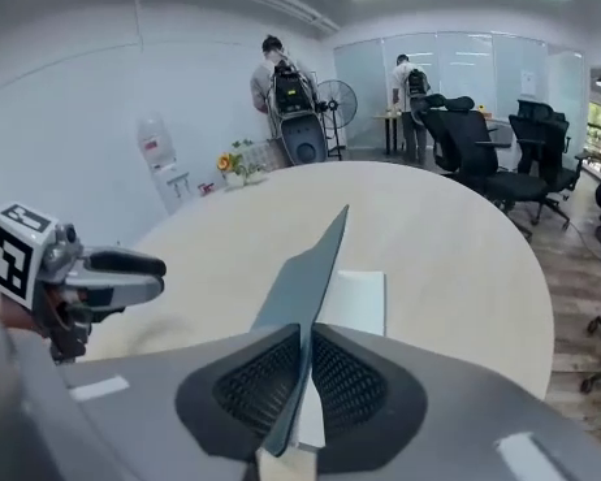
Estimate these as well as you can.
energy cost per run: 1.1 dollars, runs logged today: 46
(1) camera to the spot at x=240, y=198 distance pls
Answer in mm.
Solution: Roughly 653 millimetres.
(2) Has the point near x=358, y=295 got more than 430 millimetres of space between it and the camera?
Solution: No.
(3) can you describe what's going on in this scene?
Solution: a gripper is holding a thin grey-blue sheet or folder over a pale round table in an office-like room. two people with black packs on their backs stand with their backs to the camera, and there are black office chairs on the right. a water dispenser and some flowers are over on the left.
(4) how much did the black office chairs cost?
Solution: i can't tell what the chairs cost from the photo.
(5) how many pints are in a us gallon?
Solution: 8 pints
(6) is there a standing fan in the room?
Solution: yes, there's one near the back wall.
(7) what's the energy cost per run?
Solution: the energy cost per run is 1.1 dollars.
